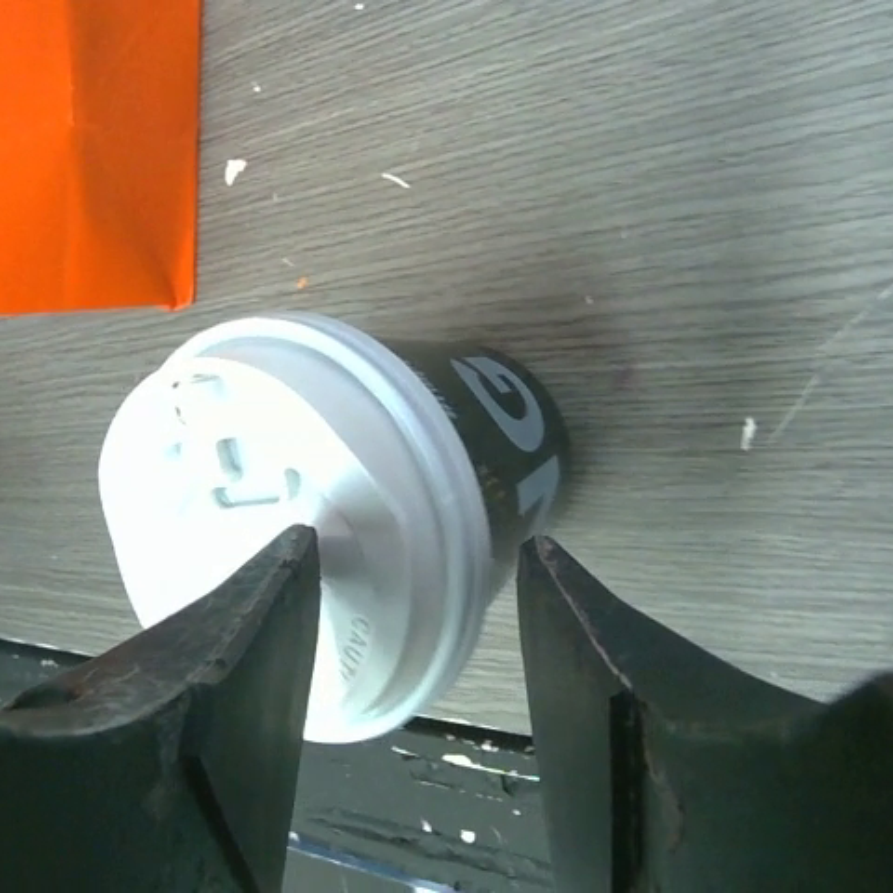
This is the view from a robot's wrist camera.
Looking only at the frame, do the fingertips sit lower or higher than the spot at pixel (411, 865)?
higher
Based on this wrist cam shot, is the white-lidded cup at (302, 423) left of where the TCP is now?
yes
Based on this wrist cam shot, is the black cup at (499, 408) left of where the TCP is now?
no
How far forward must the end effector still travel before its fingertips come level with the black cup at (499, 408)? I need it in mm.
approx. 46 mm
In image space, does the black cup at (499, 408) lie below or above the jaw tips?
above
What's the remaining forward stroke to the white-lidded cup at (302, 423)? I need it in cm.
approx. 1 cm
